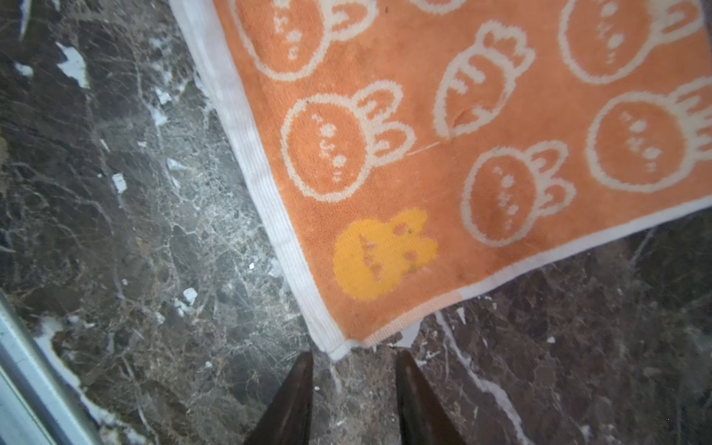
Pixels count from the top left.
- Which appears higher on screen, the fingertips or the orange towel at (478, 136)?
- The orange towel at (478, 136) is higher in the photo.
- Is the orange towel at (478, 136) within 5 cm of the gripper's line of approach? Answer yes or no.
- No.
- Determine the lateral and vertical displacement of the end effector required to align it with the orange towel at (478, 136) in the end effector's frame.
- Shift 6.7 cm right and 6.6 cm up.
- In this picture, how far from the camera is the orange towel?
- That's 13.0 cm.
